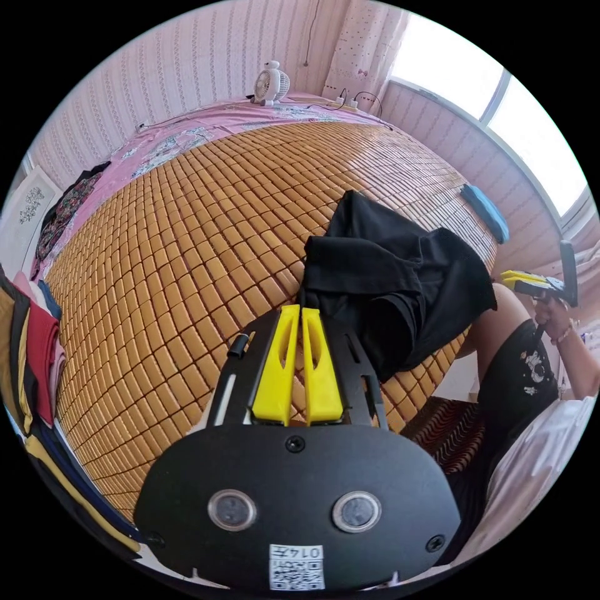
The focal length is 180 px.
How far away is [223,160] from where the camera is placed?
394mm

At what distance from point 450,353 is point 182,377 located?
1.586ft

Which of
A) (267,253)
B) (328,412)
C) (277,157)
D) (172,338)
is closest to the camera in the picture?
(328,412)

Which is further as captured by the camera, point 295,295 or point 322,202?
point 322,202

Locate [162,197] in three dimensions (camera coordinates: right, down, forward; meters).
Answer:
(-0.376, -0.292, 0.330)

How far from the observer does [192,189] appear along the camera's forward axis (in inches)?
13.52

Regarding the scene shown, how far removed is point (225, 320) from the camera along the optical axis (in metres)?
0.25

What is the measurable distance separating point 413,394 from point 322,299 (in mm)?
228

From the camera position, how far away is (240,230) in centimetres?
31.0

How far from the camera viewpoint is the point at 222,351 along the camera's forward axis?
0.24 meters

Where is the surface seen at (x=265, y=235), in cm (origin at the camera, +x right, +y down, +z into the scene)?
(-6.7, -13.2, 31.2)

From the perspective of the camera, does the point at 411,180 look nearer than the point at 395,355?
No

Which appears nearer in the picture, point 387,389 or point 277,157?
point 387,389

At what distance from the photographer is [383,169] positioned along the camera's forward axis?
462 millimetres

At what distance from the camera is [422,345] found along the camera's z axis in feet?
0.82

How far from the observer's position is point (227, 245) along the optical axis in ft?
0.97

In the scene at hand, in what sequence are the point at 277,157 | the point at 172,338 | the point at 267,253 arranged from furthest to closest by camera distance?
the point at 277,157
the point at 267,253
the point at 172,338

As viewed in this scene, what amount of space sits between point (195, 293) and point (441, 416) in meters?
0.80

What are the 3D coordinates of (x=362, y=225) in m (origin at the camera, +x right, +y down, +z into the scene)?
(0.126, -0.165, 0.329)

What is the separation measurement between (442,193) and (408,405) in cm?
77.7

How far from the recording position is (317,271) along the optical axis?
0.28 meters

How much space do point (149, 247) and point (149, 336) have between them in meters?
0.20

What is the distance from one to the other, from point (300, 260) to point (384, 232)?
195 millimetres
